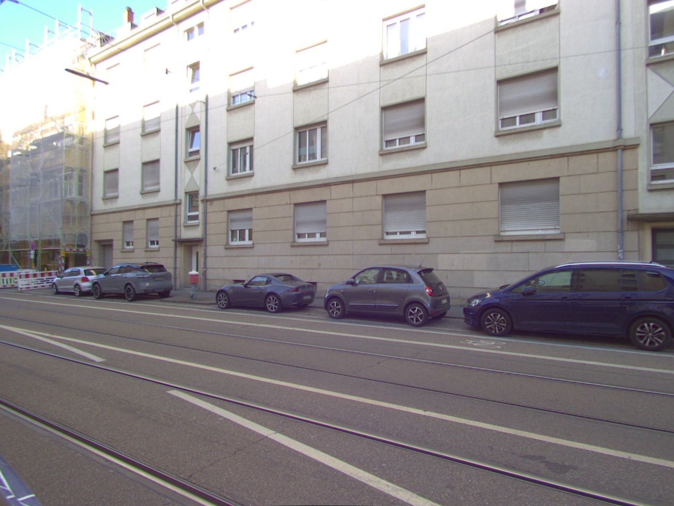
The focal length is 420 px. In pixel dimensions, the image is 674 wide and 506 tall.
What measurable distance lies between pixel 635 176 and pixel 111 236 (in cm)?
2612

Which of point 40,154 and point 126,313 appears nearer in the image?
point 126,313

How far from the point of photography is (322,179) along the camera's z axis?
17071 millimetres

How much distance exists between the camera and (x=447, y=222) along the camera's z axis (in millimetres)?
14246

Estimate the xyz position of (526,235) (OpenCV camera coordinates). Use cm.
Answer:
(571, -50, 1287)

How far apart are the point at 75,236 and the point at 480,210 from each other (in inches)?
957

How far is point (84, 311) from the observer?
13.6m

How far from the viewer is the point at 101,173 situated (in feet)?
86.7

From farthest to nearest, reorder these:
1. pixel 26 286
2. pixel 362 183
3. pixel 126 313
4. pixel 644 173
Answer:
pixel 26 286
pixel 362 183
pixel 126 313
pixel 644 173

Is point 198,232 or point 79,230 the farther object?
point 79,230

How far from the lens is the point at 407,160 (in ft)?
49.5

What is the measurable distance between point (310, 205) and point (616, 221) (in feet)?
34.7

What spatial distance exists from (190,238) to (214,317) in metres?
10.6

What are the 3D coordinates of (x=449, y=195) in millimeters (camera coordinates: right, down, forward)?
(3785, -1882, 14237)

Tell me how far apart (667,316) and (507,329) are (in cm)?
284

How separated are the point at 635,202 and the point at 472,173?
4459 millimetres

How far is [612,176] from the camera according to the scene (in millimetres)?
11800

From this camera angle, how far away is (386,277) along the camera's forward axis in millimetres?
11384

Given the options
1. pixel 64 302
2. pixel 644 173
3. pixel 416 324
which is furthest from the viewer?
pixel 64 302

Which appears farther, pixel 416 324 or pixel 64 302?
pixel 64 302

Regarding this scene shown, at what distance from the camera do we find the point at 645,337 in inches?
322

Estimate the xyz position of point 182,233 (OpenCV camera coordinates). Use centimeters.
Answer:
(-814, -100, 2191)

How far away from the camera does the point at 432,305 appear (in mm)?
10739
